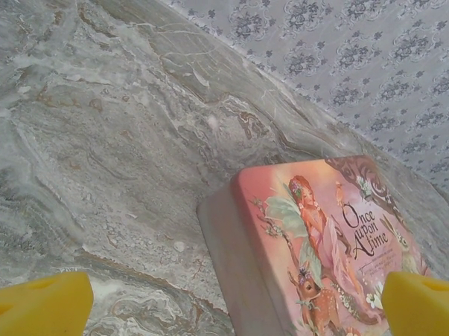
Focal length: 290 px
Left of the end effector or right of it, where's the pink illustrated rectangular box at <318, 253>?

Right

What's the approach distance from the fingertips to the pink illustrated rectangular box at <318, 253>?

13.9 cm

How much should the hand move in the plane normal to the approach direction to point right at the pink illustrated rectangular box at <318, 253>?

7.4 cm right and 10.1 cm down

